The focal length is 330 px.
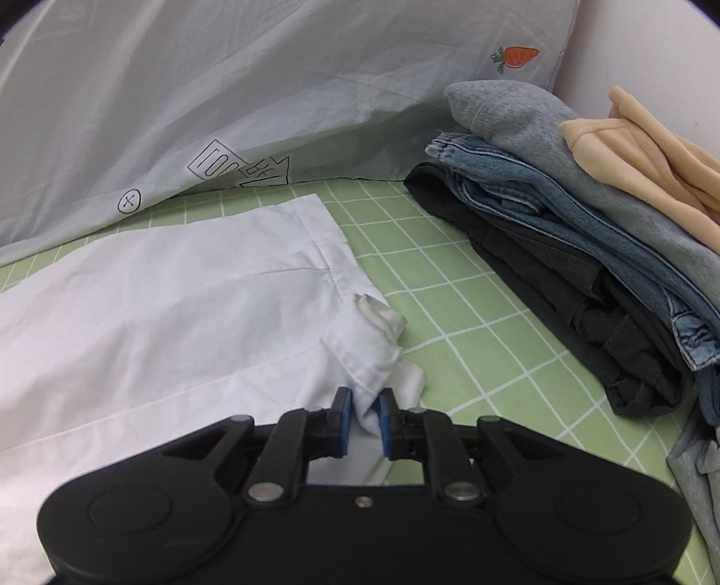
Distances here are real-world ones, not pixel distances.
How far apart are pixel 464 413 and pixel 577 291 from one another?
121mm

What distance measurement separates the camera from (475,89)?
7.60 inches

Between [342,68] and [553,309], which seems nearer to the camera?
[553,309]

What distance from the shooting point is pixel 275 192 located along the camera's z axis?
0.327 metres

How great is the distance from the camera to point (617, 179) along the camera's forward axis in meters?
0.147

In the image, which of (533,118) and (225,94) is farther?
(225,94)

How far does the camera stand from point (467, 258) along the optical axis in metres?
0.283

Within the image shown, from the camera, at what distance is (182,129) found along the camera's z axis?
0.815 ft

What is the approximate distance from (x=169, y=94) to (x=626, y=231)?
37.8cm

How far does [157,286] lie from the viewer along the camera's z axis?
0.185 meters

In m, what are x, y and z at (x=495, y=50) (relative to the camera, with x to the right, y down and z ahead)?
(0.139, -0.285, 0.272)

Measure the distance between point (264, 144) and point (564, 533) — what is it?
0.333 meters

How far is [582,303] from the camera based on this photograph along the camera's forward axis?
0.204 meters

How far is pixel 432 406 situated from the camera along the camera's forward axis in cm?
17.6

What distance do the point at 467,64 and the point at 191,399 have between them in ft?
1.260

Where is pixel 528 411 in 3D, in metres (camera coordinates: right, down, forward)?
(0.095, 0.061, 0.180)

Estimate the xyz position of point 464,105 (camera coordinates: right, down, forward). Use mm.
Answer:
(68, -144, 202)

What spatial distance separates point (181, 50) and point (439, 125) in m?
0.279

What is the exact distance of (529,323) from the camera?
23.4 cm

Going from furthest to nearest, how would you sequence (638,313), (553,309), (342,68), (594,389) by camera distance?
(342,68) > (553,309) > (594,389) > (638,313)

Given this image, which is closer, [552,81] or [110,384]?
[110,384]

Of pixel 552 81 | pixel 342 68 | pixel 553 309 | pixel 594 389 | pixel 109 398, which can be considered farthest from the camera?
pixel 552 81

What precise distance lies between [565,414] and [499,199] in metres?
0.161
